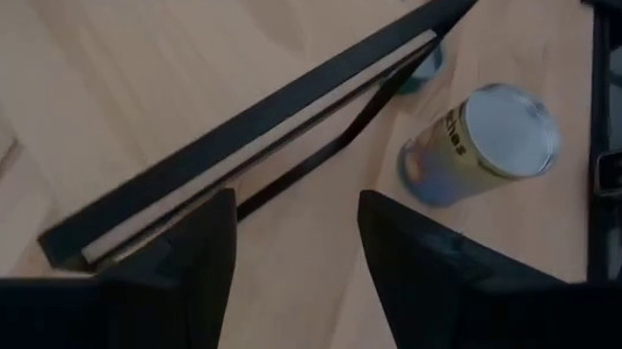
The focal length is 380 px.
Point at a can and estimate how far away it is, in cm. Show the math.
Position in the image: (490, 145)
Edge pixels: (462, 103), (490, 188)
Span in the image = √((490 − 462)² + (188 − 103)²) = 89 px
Physical span ≈ 6.2 cm
Depth = focal length × physical span ÷ span in the image = 380 × 6.2 ÷ 89 = 26.5 cm
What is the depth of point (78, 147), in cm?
15.7
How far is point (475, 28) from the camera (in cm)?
41.8
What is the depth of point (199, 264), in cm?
6.6
